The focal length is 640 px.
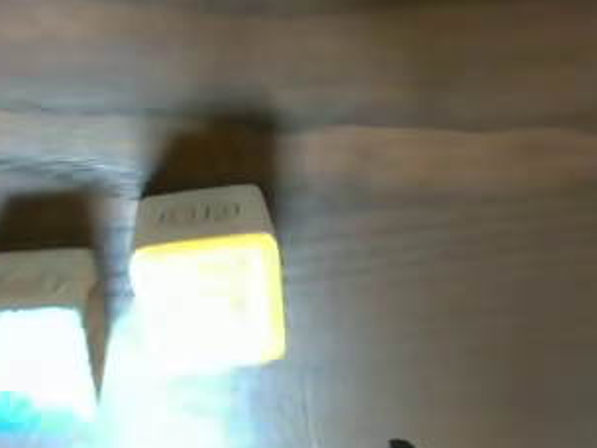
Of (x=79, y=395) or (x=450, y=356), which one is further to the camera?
(x=450, y=356)

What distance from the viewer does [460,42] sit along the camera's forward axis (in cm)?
15.8

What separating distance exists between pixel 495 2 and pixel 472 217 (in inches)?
2.08

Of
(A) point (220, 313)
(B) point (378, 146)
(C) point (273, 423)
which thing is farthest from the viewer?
(C) point (273, 423)

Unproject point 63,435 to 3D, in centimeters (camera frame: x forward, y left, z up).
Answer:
(18.0, 7.0, -6.3)

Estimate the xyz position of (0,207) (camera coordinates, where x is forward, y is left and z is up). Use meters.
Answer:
(0.152, 0.074, 0.004)

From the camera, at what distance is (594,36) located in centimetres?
16.4

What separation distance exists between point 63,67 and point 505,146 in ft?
0.362

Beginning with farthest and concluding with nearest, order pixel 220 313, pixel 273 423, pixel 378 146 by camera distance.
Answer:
pixel 273 423, pixel 378 146, pixel 220 313

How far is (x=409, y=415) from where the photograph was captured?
198mm

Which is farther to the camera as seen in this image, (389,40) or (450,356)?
(450,356)

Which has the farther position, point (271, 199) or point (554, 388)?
point (554, 388)

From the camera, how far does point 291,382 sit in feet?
0.610

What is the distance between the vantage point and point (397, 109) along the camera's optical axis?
16.2 cm

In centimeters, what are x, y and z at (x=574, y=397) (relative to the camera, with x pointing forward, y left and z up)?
(20.6, -8.5, -5.5)

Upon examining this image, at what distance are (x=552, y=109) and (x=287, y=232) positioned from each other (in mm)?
72

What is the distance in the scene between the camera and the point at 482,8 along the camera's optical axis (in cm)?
15.6

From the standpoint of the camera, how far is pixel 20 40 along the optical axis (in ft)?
0.459

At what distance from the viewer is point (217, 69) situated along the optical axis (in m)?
0.150

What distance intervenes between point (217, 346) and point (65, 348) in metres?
0.034

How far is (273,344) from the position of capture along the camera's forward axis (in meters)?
0.143

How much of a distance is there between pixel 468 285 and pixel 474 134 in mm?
43

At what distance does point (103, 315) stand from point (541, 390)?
135mm
